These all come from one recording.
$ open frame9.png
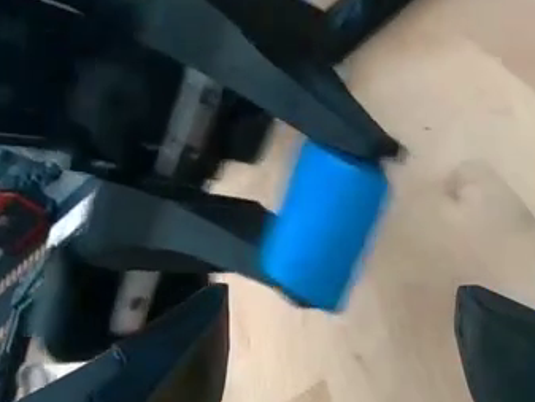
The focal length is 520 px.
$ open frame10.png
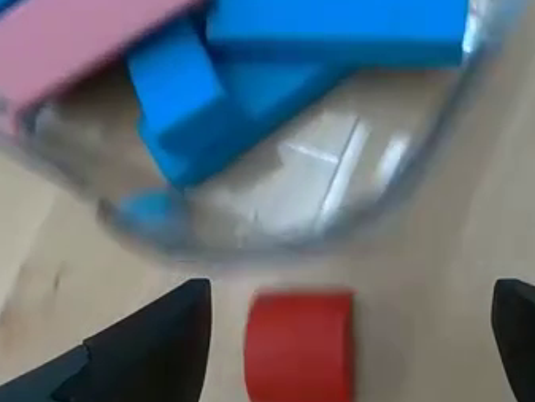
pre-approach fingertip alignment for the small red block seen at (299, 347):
Left by 11 mm and down by 26 mm
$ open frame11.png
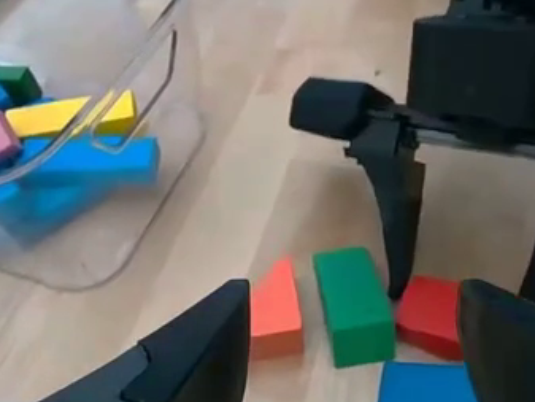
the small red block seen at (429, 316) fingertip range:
139 mm
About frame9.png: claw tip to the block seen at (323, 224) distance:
20 mm
